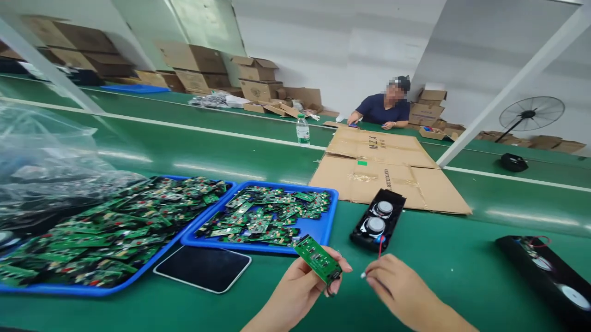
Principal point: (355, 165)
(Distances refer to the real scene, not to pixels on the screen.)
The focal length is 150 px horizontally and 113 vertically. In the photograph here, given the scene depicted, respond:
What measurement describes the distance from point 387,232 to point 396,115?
1428mm

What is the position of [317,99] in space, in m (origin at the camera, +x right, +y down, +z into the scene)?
(-0.767, -1.798, 2.986)

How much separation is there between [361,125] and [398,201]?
1287mm

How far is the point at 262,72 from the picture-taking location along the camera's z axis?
8.185 feet

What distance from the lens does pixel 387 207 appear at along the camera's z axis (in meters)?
0.469

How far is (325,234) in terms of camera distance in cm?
40.9

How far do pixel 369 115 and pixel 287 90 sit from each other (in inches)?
89.80

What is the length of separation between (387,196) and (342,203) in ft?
0.531

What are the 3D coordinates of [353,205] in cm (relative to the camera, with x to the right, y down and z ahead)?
(-0.7, 18.9, 52.6)

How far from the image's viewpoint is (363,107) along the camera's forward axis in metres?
1.512

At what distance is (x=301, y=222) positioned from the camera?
43.5cm

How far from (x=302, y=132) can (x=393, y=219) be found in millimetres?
675

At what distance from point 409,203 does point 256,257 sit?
499 millimetres

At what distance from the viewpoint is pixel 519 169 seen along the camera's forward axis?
106.8cm

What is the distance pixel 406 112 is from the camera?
142.7cm

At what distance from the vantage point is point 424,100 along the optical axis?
2.662 m

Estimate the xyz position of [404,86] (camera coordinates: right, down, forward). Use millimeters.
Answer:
(415, -889, 1240)

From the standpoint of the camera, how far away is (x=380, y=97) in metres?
1.375
